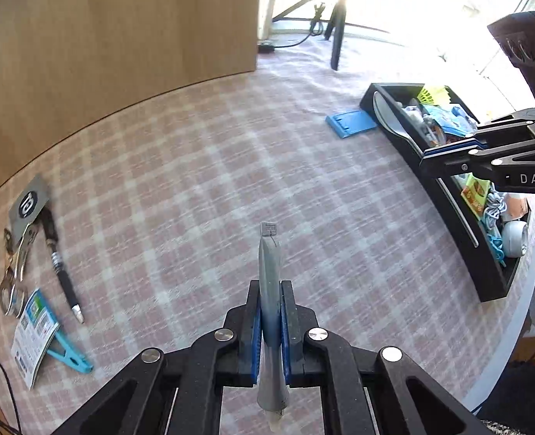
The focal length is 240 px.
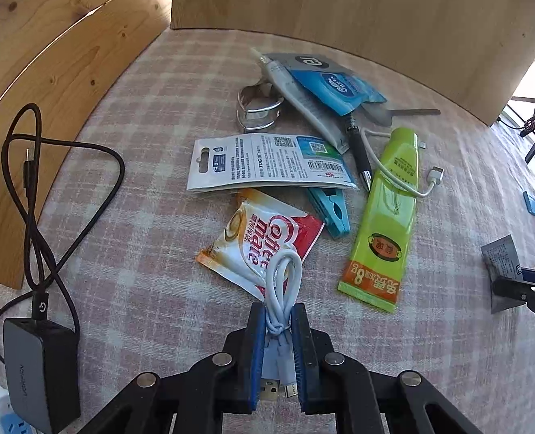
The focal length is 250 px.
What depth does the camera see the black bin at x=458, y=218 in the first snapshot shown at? about 8.9 in
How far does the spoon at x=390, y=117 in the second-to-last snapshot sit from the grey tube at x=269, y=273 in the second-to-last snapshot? about 11.4 in
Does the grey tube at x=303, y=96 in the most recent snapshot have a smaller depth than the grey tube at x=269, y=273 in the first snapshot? no
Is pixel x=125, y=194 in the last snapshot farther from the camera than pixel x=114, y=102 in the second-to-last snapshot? no
